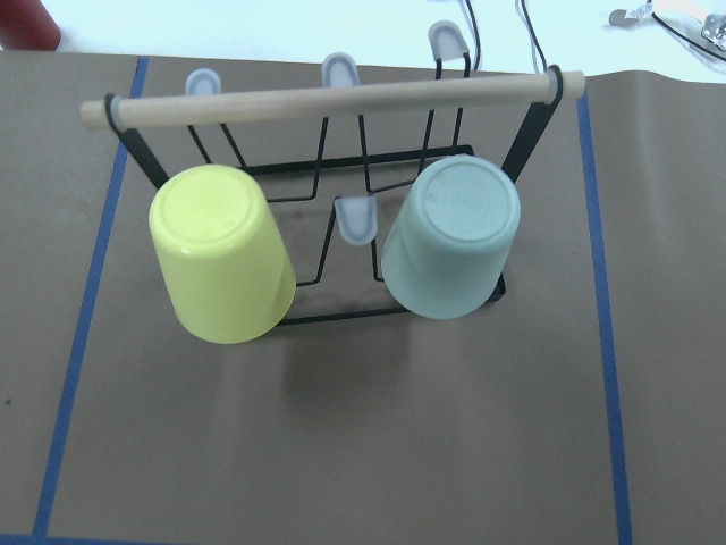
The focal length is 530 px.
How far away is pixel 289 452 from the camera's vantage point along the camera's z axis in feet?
1.25

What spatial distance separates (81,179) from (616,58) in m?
0.59

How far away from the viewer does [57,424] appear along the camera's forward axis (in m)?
0.39

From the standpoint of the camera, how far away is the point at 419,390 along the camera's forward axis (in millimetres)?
394

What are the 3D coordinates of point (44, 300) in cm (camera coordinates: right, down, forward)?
(-25.0, 2.0, 41.3)

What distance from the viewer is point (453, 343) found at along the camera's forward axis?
1.329 ft

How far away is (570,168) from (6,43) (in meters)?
0.60

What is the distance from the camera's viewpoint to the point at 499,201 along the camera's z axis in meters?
0.27

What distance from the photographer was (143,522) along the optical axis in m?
0.36

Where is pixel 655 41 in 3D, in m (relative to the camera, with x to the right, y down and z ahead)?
(0.348, -0.278, 0.624)

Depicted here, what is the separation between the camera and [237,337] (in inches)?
12.20

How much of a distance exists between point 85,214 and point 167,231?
0.22m

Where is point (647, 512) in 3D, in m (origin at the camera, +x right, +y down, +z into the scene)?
(0.200, 0.167, 0.369)

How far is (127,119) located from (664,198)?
41.3 cm

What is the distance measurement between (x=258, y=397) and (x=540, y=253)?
250mm

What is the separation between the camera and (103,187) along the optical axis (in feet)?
1.45

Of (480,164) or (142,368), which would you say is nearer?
(480,164)

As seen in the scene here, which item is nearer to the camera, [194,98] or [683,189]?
[194,98]

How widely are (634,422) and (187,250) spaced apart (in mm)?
337

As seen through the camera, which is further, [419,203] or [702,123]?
[702,123]

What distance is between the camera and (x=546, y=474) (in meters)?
0.38

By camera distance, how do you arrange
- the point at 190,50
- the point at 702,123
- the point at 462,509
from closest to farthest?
the point at 462,509
the point at 702,123
the point at 190,50

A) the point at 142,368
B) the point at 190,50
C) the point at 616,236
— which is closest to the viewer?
the point at 142,368
